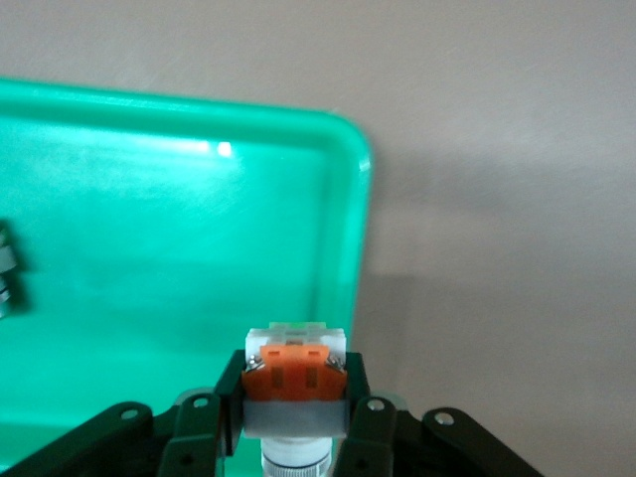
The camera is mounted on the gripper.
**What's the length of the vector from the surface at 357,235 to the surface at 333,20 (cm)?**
Around 12.5 cm

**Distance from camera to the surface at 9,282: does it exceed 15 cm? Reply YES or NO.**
YES

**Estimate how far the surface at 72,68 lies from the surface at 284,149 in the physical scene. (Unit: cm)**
Around 13.0 cm

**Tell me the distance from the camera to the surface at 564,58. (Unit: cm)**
Around 23.2 cm

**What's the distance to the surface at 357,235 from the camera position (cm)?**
Around 22.6 cm

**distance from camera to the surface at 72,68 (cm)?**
Around 22.0 cm

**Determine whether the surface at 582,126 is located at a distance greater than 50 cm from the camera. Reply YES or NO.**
NO

